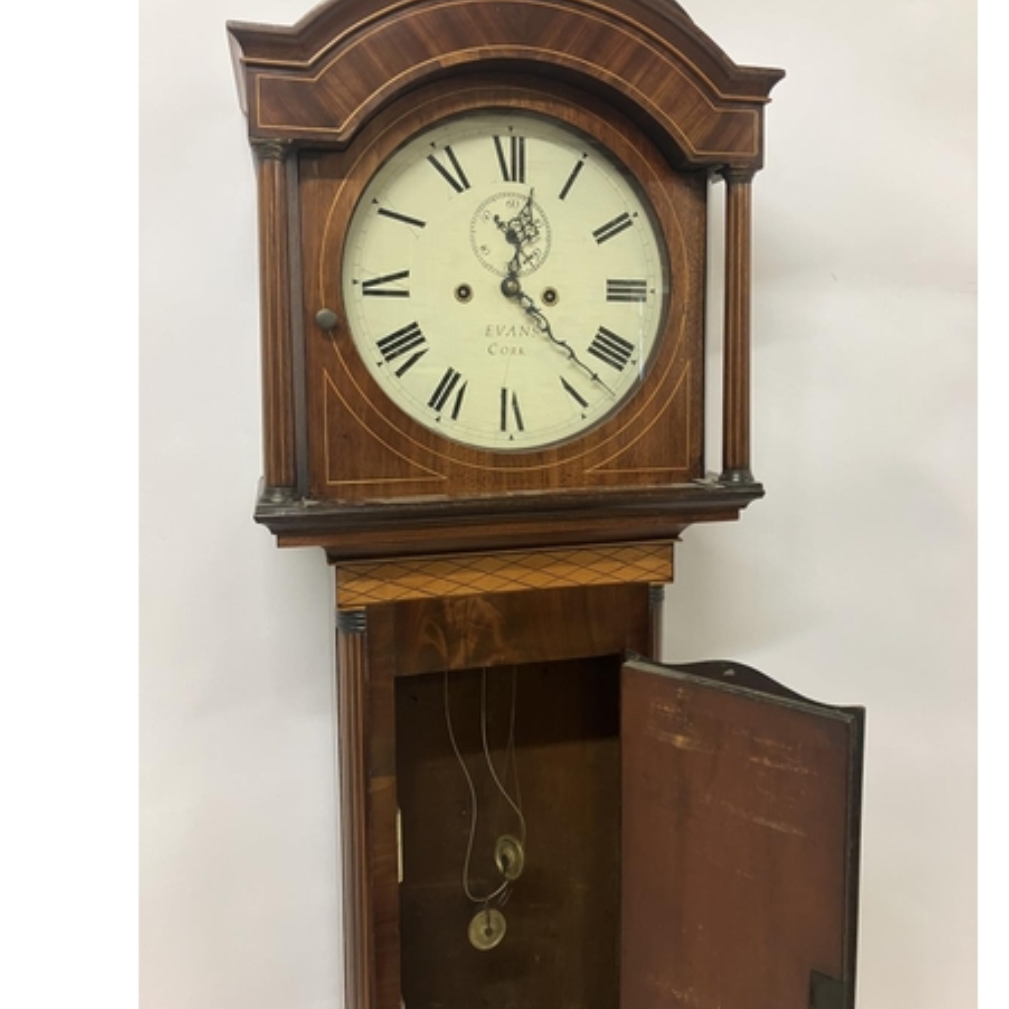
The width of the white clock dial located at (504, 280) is 0.33 m.
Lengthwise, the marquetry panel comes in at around 0.33 m.
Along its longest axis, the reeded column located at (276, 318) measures 0.32 m.
